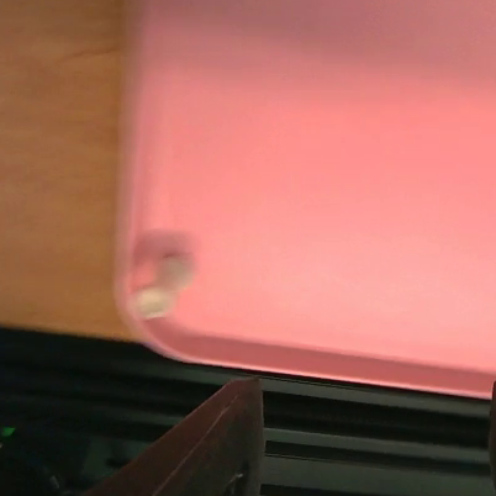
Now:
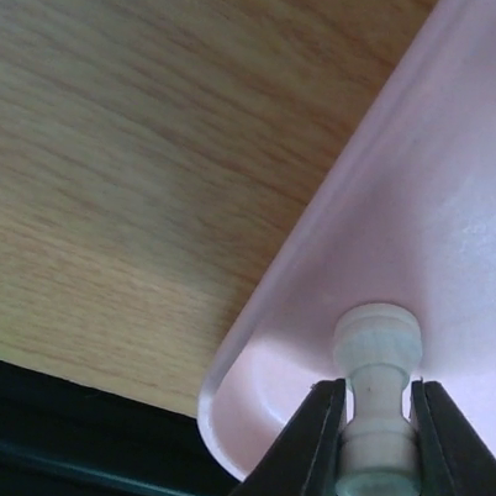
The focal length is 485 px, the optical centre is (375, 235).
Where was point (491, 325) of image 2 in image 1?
[255, 226]
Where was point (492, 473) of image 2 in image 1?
on the gripper
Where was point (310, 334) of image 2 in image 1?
[178, 257]
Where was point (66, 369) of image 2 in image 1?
[78, 317]
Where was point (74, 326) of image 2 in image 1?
[77, 288]
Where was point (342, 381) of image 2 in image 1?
on the gripper
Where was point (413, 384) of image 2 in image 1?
on the gripper
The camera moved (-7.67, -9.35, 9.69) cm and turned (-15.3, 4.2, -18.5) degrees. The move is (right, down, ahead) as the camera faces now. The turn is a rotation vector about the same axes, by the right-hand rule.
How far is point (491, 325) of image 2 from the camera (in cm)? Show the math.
Same point in image 1: (255, 226)
Lens distortion: small
Without the rotation = (255, 226) rotated by (15.3, -4.2, 18.5) degrees = (241, 46)
Parallax in y = 46 − 325 = -279 px
Pixels from centre = 46 − 235 = -189 px
Depth = (focal length × move down − pixels from centre × move ahead) ÷ parallax = (485 × (-9.35) − (-189) × 9.69) ÷ (-279) = (-4534.75 − (-1831.41)) ÷ (-279) = -2703.34 ÷ (-279) = 9.7 cm
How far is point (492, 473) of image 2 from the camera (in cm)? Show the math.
Same point in image 1: it moves with the camera, so can't triangulate
Depth ≈ 5.8 cm
